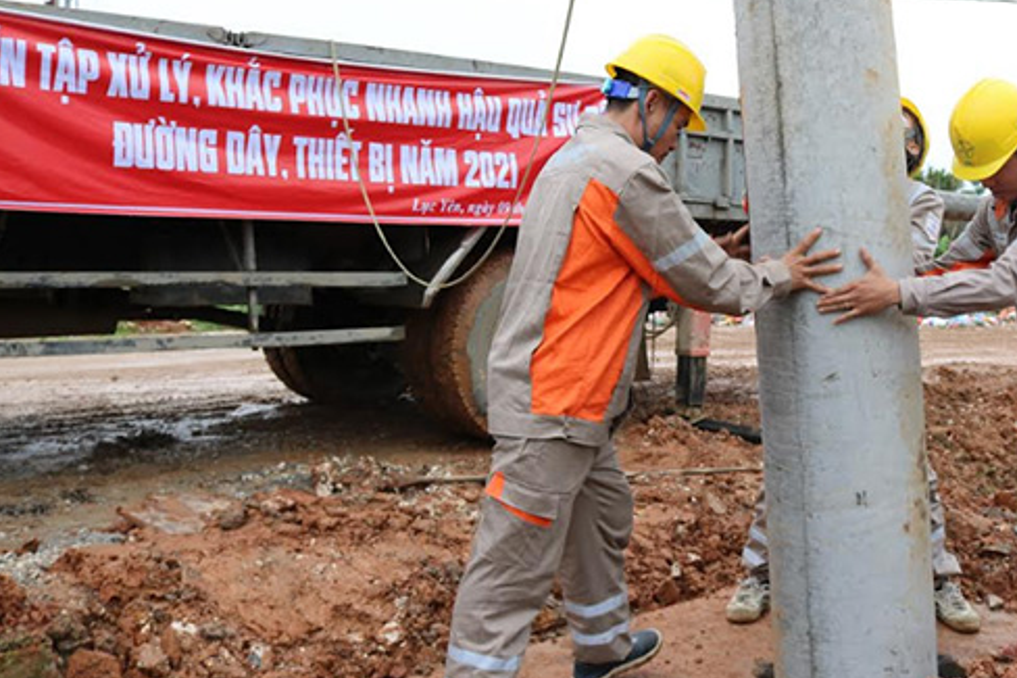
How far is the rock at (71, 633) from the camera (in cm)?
347.9
